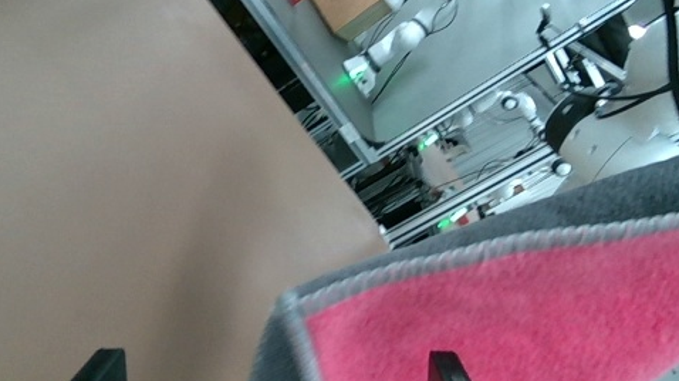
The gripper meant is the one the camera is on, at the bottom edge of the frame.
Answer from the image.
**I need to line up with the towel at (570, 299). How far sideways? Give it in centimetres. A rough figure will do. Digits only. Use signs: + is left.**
-10

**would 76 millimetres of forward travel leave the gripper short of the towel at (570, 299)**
No.

